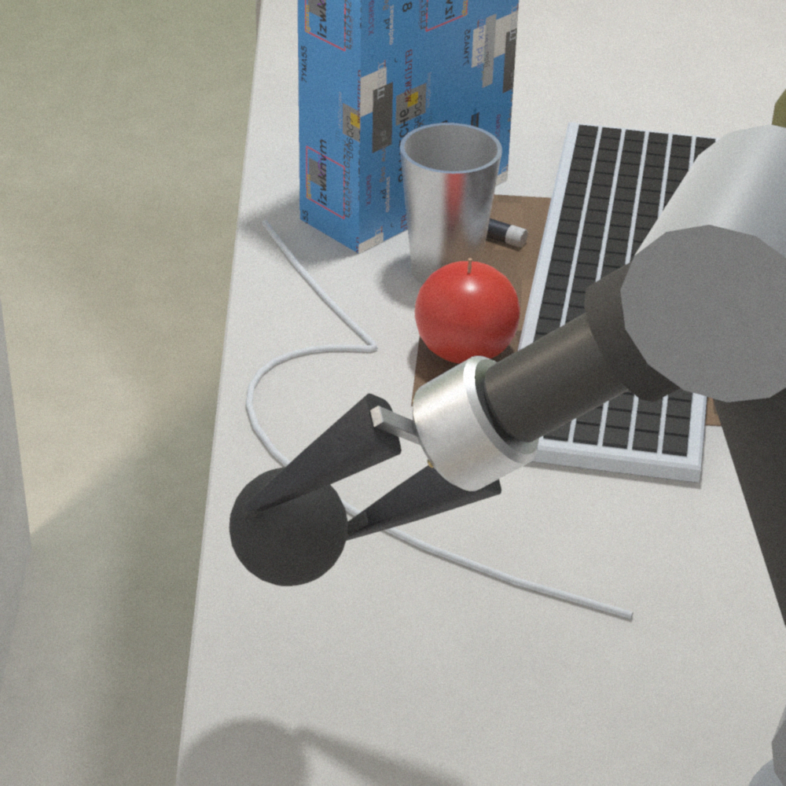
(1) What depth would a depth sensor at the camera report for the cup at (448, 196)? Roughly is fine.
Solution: Estimated at 1.3 m.
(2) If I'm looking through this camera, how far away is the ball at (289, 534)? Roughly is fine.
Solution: That's 1.0 m.
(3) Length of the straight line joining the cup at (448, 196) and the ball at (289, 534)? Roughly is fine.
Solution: Somewhere around 0.4 m.
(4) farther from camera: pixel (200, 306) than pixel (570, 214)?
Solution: Yes.
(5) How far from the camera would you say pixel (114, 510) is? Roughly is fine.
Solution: I'd estimate 2.4 m.
